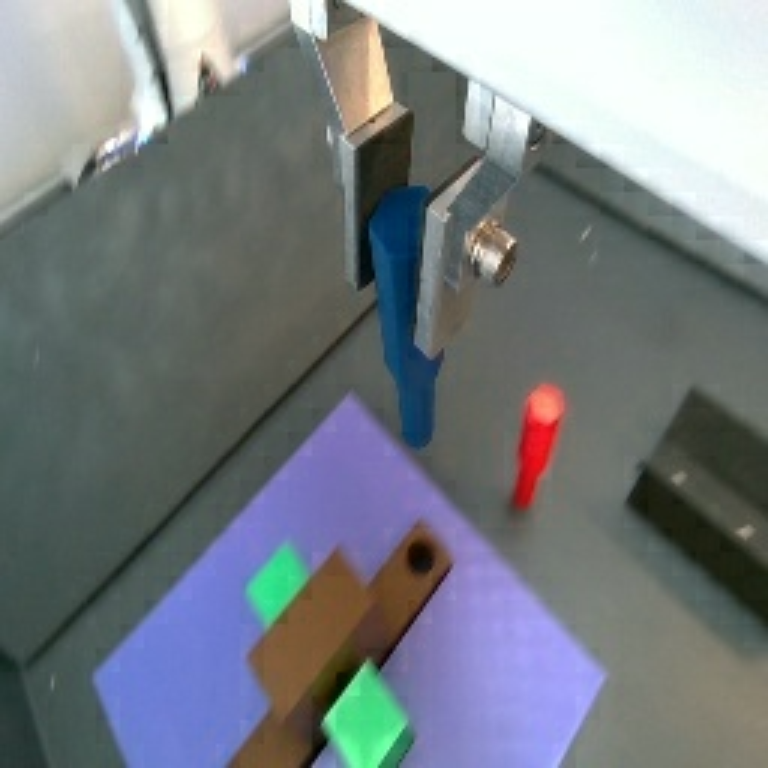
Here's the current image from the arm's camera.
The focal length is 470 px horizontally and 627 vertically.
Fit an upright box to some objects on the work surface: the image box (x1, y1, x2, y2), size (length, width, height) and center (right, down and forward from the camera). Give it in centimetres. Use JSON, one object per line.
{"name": "red peg", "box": [513, 384, 564, 510], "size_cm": [2.4, 2.3, 10.1], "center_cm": [11.0, 4.1, 35.1]}

